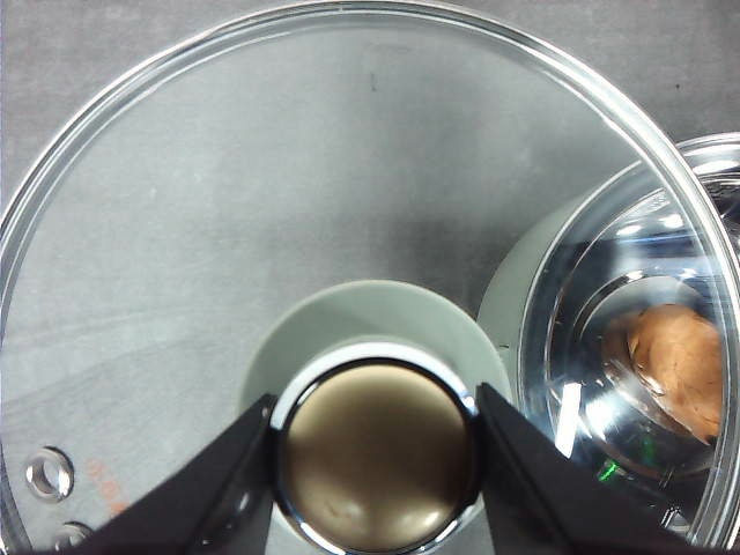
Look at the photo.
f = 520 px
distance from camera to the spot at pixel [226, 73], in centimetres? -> Roughly 42.9 centimetres
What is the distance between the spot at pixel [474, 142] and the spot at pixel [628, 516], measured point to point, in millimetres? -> Roughly 368 millimetres
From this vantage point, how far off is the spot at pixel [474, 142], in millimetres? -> Roughly 412 millimetres
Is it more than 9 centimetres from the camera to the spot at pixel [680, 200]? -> Yes
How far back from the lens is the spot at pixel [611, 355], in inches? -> Roughly 13.7 inches
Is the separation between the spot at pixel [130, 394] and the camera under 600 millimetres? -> Yes
